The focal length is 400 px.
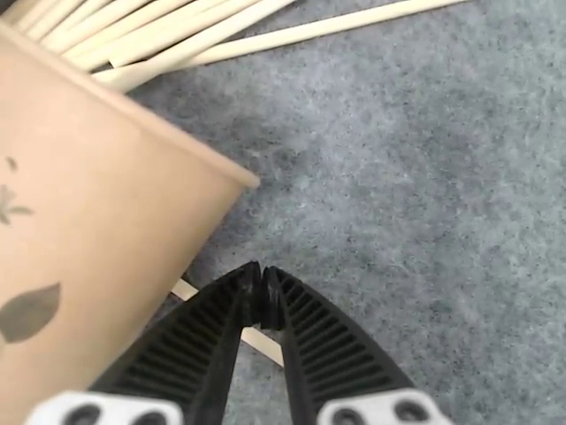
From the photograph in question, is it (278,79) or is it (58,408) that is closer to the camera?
(58,408)

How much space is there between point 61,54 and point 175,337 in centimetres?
11.3

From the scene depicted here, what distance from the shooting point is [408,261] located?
15.9 centimetres

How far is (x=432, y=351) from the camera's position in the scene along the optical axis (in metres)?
0.155

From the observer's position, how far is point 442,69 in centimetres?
17.2

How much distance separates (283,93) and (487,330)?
0.123 metres

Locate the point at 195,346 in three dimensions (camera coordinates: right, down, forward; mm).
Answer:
(-19, 32, 95)

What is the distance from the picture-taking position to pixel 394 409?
7.5 centimetres

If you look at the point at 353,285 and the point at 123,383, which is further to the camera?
the point at 353,285

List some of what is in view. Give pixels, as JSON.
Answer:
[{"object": "cup", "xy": [87, 221]}]

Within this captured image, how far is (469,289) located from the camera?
0.160 metres

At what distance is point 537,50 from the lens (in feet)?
0.589

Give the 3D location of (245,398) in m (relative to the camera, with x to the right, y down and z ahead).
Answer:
(-0.012, 0.067, 0.144)

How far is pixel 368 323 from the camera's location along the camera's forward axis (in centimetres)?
15.4

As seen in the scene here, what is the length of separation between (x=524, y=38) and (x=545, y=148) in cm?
5.1

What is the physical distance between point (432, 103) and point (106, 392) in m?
0.156

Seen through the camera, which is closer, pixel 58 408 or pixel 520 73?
pixel 58 408

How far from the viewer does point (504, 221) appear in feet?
0.545
